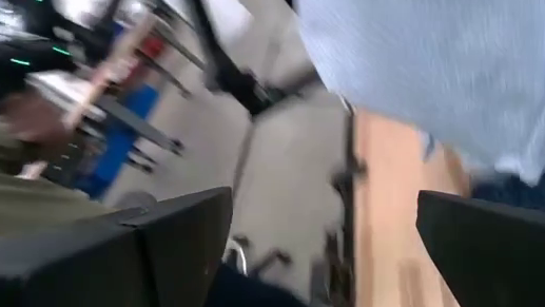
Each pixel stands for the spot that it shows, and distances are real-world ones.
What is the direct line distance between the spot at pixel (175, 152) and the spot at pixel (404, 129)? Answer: Approximately 3597 mm.
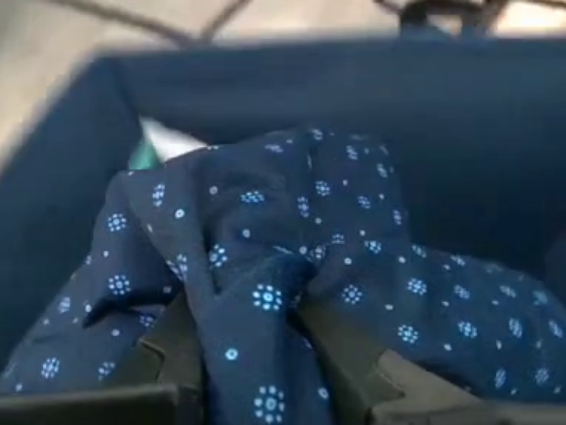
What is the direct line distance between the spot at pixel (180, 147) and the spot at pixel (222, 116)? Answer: Approximately 30 mm.
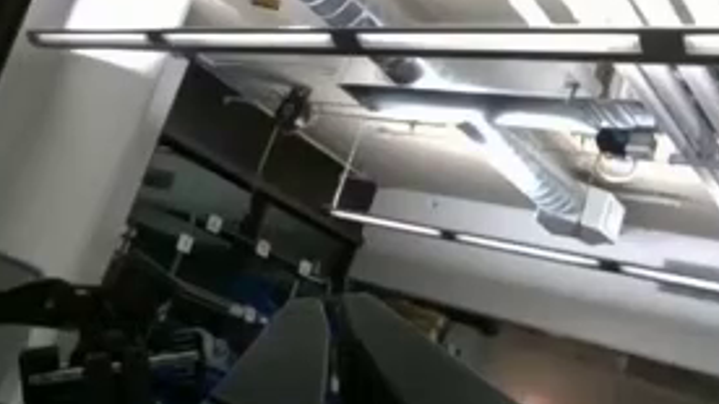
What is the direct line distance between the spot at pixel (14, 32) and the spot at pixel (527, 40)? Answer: Approximately 2065 mm.
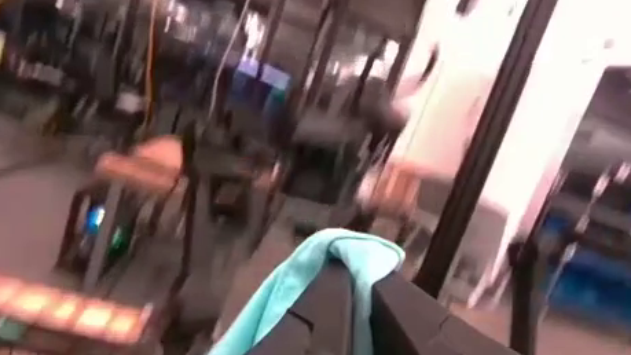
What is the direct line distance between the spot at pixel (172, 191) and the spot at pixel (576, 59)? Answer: Approximately 3085 mm.
